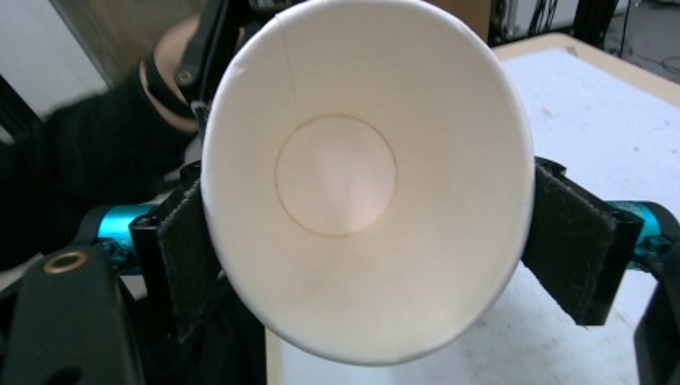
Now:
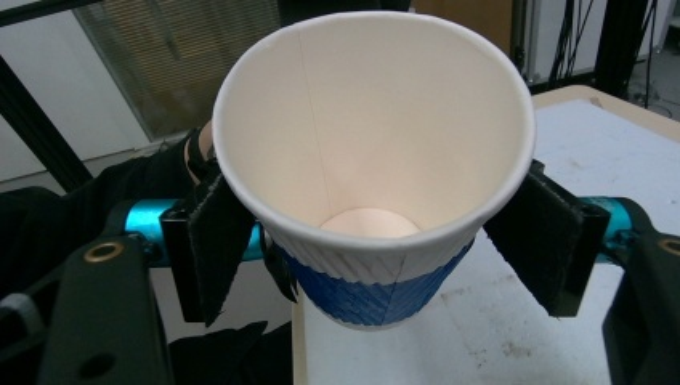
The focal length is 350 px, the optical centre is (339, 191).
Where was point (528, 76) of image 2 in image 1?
[508, 27]
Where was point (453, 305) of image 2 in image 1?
hidden
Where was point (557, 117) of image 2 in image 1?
[533, 66]
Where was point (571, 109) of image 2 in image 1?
[548, 58]
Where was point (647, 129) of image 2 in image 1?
[618, 78]
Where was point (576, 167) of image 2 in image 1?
[548, 115]
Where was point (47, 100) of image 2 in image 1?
out of view
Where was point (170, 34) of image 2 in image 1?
out of view
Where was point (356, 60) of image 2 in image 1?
out of view
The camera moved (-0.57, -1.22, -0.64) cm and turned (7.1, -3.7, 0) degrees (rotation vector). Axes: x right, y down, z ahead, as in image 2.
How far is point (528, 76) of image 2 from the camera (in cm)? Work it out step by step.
Same point in image 1: (508, 27)
Lens distortion: small
Without the rotation = (508, 27) rotated by (-7.1, 3.7, 0) degrees = (528, 73)
Parallax in y = 73 − 76 = -3 px, too small to triangulate
Depth by eye ≈ 197.3 cm
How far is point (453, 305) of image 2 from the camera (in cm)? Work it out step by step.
Same point in image 1: hidden, so can't triangulate
Depth by eye ≈ 33.2 cm
